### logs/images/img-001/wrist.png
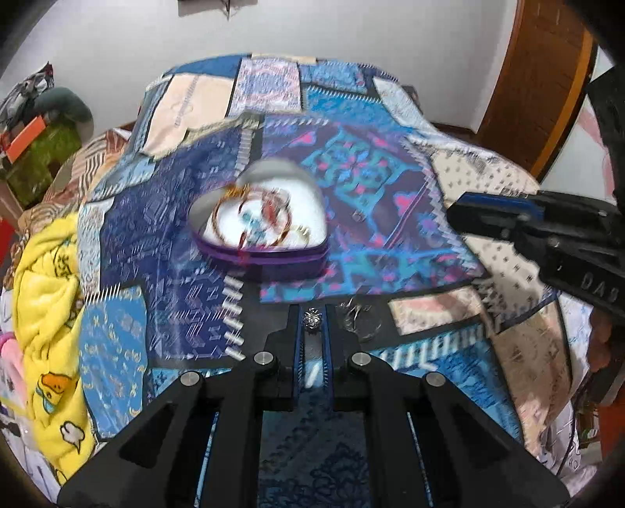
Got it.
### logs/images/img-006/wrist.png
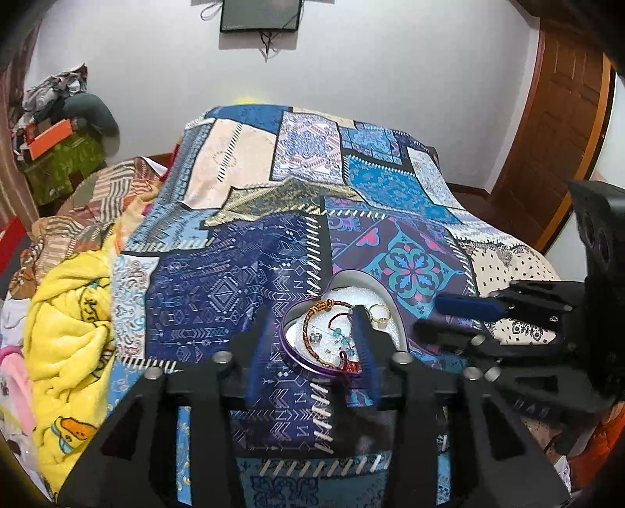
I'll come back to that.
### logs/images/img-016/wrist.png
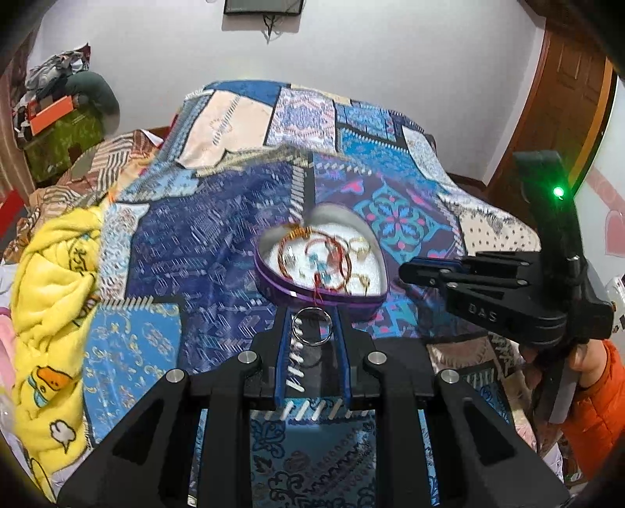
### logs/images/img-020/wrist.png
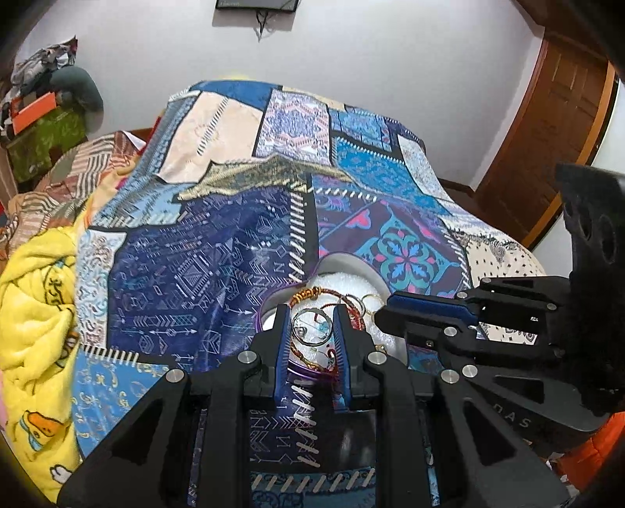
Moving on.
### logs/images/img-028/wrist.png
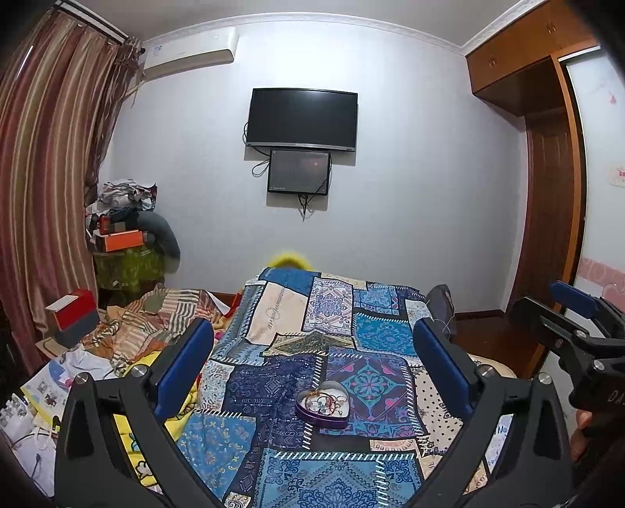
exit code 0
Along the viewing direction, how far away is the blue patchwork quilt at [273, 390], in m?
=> 0.404 m
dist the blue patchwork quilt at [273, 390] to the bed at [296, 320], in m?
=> 0.381 m
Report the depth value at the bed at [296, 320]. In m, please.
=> 0.782 m
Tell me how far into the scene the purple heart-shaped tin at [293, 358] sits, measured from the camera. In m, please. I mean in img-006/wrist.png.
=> 0.152 m
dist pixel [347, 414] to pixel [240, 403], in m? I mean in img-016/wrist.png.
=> 0.091 m
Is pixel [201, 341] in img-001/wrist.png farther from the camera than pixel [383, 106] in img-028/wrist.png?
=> no
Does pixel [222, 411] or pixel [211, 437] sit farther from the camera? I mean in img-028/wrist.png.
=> pixel [222, 411]
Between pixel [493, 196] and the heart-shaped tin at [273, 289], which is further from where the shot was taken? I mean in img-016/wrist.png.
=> pixel [493, 196]
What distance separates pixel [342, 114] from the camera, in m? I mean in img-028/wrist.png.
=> 1.392 m
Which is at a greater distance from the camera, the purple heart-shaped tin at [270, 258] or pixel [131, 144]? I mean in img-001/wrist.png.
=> pixel [131, 144]
